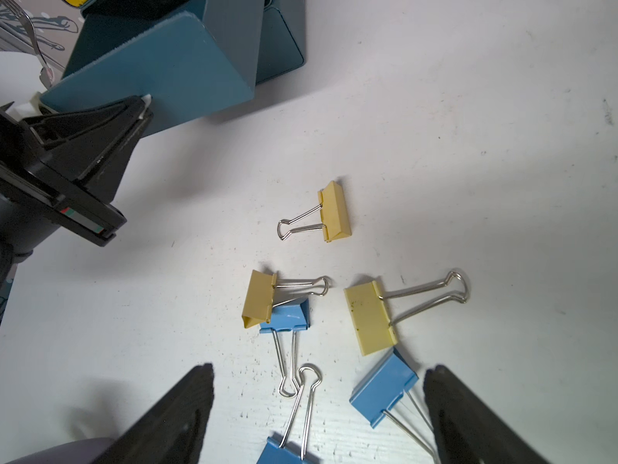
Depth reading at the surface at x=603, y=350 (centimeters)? around 16.4 cm
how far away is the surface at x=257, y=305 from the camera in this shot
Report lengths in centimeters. around 24.4 cm
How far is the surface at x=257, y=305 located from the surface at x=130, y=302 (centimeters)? around 23.1 cm
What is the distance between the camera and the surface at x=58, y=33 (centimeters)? around 58.0 cm
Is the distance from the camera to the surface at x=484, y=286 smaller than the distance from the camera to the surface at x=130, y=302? yes
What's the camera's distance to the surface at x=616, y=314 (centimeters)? around 16.5 cm
